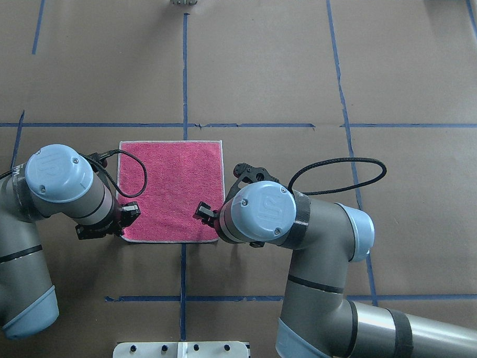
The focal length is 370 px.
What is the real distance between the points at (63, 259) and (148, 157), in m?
0.292
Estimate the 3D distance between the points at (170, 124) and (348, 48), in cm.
52.4
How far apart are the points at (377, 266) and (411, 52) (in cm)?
58.7
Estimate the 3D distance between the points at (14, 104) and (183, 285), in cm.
60.3
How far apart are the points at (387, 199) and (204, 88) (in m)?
0.508
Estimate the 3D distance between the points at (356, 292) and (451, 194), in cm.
33.0
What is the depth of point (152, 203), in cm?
82.4
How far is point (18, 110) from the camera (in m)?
0.901
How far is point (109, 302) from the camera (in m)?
0.754
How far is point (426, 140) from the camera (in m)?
0.889
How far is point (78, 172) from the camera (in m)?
0.476
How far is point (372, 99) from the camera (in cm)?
93.0
